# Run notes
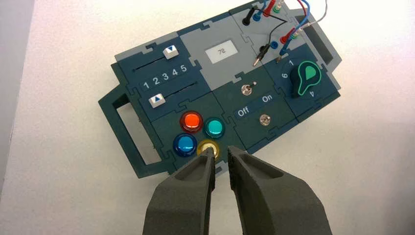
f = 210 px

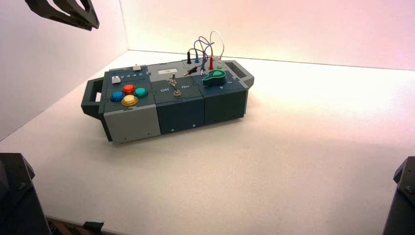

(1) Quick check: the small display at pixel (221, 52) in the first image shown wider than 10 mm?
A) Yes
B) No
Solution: A) Yes
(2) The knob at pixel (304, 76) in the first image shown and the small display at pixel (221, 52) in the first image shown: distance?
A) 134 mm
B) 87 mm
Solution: A) 134 mm
